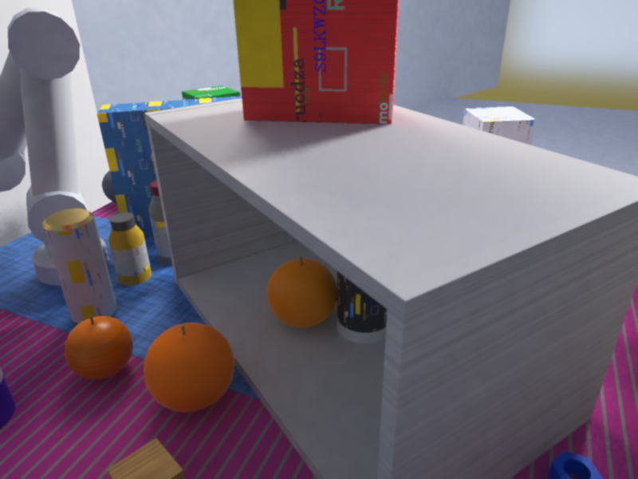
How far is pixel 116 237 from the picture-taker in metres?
0.646

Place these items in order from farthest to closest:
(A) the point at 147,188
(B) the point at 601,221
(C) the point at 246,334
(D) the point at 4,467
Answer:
(A) the point at 147,188, (C) the point at 246,334, (D) the point at 4,467, (B) the point at 601,221

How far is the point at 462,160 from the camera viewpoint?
415 mm

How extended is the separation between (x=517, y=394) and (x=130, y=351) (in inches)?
14.73

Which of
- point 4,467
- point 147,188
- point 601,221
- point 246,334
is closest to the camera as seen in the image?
point 601,221

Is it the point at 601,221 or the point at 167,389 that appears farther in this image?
the point at 167,389

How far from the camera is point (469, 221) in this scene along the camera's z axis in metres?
0.315

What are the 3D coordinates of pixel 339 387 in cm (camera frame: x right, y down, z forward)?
(2.0, 14.4, 48.8)

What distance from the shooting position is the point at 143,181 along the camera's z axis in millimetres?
756

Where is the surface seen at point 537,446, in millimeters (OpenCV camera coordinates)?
(183, 173, 418)

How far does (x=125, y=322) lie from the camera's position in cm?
60.4

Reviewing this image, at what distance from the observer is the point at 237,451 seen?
0.441 meters

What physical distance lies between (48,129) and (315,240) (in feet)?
1.516

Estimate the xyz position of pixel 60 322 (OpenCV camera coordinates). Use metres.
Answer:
(-0.315, 0.100, 0.608)

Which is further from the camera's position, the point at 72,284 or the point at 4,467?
the point at 72,284

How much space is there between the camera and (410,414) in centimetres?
28.4

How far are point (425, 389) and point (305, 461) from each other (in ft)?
0.634

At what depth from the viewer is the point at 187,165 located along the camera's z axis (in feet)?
2.002

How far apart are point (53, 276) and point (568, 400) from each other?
62.0 cm

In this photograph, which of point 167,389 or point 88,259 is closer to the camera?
point 167,389

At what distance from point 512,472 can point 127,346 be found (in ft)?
1.240

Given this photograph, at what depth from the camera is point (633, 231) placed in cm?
35.2

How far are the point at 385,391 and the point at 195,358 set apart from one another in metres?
0.222
